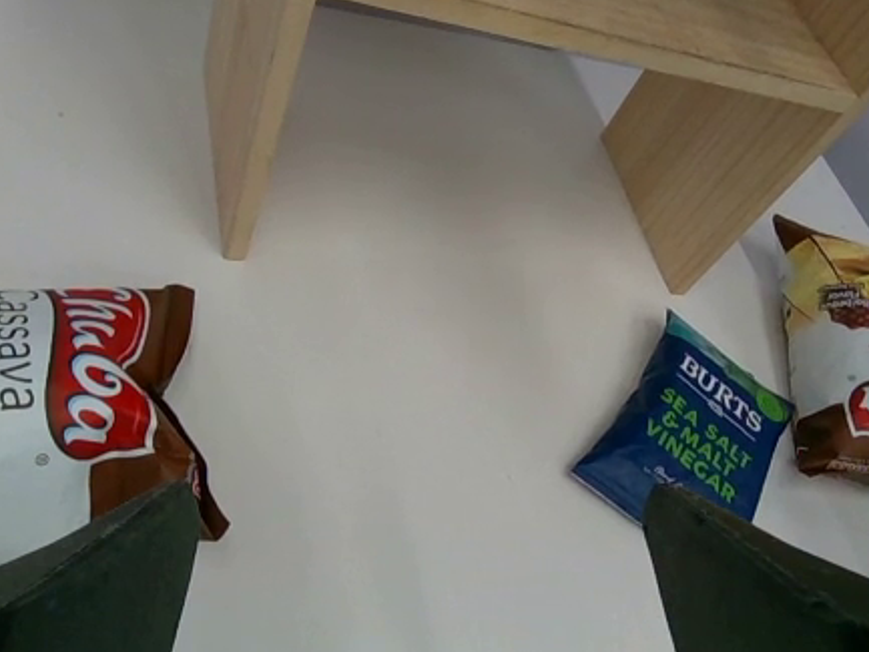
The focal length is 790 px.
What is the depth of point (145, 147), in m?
0.550
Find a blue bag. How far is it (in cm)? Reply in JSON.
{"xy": [699, 426], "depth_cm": 56.4}
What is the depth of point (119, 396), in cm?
35.7
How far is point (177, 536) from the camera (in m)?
0.137
